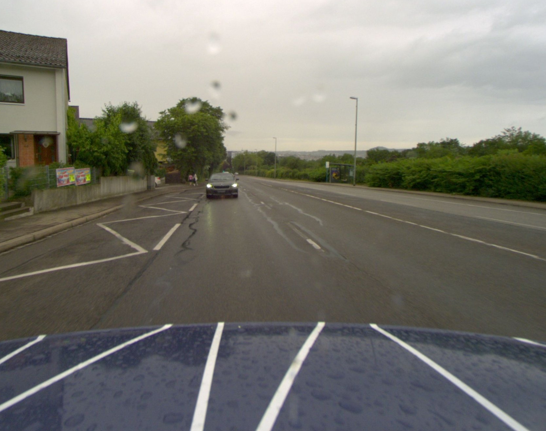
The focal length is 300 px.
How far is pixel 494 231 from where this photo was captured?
9159 millimetres

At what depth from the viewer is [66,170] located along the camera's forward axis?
36.5 feet

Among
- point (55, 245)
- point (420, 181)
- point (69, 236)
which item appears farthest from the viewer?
point (420, 181)

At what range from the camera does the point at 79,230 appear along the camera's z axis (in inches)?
325

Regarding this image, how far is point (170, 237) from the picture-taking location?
7.36 m

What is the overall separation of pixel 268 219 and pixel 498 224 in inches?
272

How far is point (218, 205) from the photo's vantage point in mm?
14126

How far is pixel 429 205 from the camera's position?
52.1ft

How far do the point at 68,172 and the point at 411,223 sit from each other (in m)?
12.8

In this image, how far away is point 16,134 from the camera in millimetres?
11550

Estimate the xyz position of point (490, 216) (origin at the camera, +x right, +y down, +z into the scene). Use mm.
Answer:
(7464, -71, 12186)

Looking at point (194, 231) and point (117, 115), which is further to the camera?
point (117, 115)

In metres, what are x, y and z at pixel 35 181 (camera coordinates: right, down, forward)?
(-8.34, -1.11, 9.04)

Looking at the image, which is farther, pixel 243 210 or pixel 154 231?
pixel 243 210

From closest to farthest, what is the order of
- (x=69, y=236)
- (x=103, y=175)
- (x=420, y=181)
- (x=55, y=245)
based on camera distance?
(x=55, y=245) → (x=69, y=236) → (x=103, y=175) → (x=420, y=181)

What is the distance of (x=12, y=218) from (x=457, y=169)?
2498 centimetres

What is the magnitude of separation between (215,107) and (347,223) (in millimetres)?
40237

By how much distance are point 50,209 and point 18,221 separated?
1667mm

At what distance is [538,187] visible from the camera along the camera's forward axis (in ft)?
58.3

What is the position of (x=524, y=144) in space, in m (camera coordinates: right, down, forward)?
(63.63, -19.24, 88.24)

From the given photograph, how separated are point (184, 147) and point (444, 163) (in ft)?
76.6

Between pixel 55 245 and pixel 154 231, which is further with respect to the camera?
pixel 154 231

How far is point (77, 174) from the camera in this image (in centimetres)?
1187
